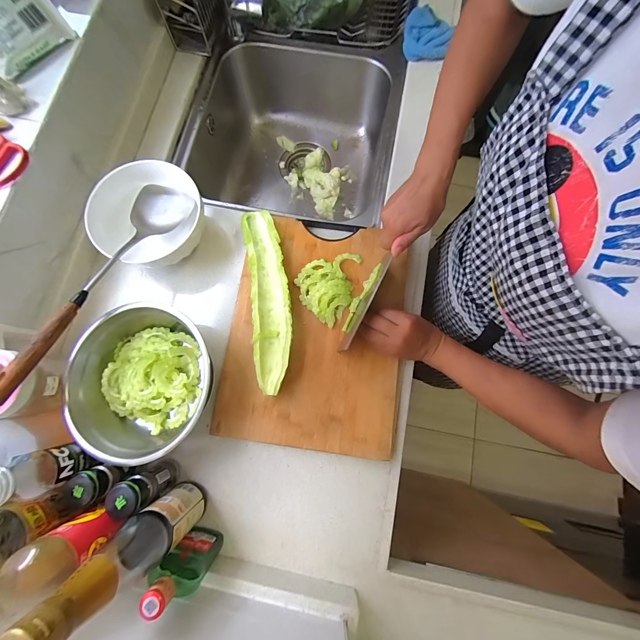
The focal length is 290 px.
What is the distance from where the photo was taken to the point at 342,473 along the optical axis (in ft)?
1.482

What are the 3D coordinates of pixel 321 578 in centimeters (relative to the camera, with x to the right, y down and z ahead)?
(0.3, 37.7, 42.4)

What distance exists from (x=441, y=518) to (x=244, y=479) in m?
0.538

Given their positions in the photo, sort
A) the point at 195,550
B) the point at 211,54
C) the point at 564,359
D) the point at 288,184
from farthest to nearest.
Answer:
the point at 288,184 → the point at 211,54 → the point at 195,550 → the point at 564,359

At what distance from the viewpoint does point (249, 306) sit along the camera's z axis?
1.588 ft

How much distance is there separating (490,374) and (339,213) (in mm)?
544

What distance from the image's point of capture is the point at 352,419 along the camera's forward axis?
17.57 inches

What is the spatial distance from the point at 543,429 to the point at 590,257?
22.9 centimetres

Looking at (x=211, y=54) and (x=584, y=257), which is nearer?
(x=584, y=257)

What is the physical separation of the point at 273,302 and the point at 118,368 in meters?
0.254

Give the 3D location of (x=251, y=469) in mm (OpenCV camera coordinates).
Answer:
(-108, 235, 457)

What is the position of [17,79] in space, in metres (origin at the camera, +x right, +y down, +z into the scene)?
(-0.438, -0.348, 0.421)

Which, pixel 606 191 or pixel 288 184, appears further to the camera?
pixel 288 184

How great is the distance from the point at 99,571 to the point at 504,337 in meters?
0.516

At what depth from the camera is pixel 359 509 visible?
0.443 metres

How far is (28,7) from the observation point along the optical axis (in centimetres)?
39.1

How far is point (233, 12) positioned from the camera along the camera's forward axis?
59.5 cm

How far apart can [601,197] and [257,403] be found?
1.442 feet

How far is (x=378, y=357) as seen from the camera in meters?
0.464

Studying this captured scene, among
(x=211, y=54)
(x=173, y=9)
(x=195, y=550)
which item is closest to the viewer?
(x=195, y=550)

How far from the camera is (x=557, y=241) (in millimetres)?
216

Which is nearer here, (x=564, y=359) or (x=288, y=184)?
(x=564, y=359)

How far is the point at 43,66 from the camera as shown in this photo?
42.7 centimetres
